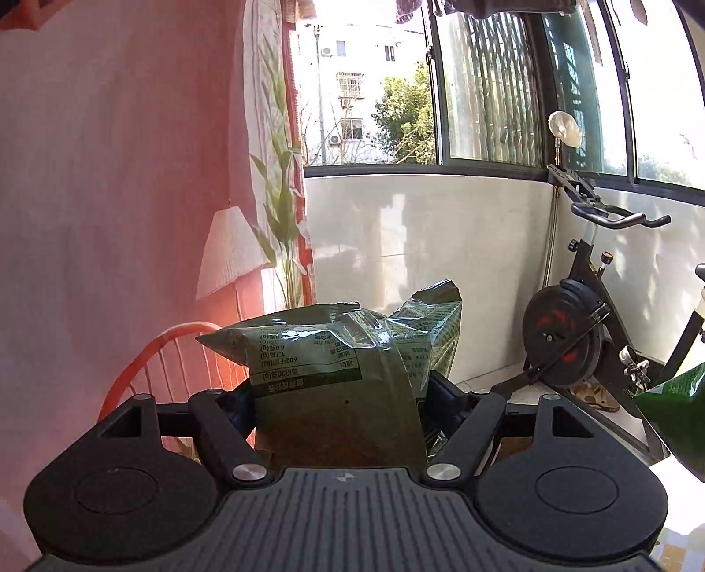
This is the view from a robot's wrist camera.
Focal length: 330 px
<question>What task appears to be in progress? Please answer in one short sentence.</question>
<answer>The gripper appears to be picking up or moving a packaged item.</answer>
<question>Which one is closer to the lens, the spot at (421,142) or the spot at (336,49), in this image?</question>
<answer>the spot at (336,49)</answer>
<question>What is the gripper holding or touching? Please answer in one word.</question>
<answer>Bag</answer>
<question>I need to know: is the pale green snack bag @ (339,351) nearer the camera than the spot at (404,71) is? Reply YES or NO.</question>
<answer>YES</answer>
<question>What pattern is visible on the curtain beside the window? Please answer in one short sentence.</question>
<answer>The curtain has a pattern of green leaves on a white background.</answer>
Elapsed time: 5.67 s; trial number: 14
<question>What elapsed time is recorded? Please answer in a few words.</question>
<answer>5.67 s</answer>
